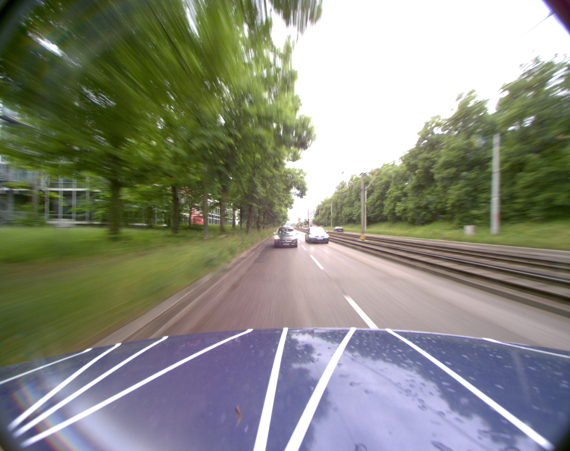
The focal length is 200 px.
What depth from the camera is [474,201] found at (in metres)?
23.8

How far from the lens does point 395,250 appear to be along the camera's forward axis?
12.6m

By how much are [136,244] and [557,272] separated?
1849 centimetres

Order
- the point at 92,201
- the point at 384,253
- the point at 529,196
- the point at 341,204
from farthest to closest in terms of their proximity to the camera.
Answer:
the point at 341,204 → the point at 92,201 → the point at 529,196 → the point at 384,253

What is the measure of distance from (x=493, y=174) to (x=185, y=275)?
32.6 meters

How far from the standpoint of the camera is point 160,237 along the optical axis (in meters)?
16.9

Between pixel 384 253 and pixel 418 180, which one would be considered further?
pixel 418 180

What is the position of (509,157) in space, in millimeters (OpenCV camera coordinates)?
(22858, -7178, 20518)

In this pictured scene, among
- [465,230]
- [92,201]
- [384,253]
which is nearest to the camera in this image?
[384,253]

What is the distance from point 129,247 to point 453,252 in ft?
62.1

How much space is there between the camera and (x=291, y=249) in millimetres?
14025

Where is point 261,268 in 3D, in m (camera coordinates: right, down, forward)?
(-1.03, 1.65, 8.19)

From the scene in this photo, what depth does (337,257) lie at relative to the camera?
34.3ft

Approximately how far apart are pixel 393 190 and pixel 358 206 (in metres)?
15.6

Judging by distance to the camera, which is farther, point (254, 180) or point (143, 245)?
point (254, 180)

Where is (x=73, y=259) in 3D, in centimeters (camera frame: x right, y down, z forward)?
(-810, 122, 762)

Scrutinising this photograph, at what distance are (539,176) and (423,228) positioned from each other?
1387 cm

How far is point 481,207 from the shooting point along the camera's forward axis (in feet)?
75.2

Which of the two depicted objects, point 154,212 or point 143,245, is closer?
point 143,245

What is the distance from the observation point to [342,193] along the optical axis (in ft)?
247

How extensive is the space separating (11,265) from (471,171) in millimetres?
38333

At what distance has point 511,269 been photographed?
7.54m

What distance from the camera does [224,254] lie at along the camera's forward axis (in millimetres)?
7248
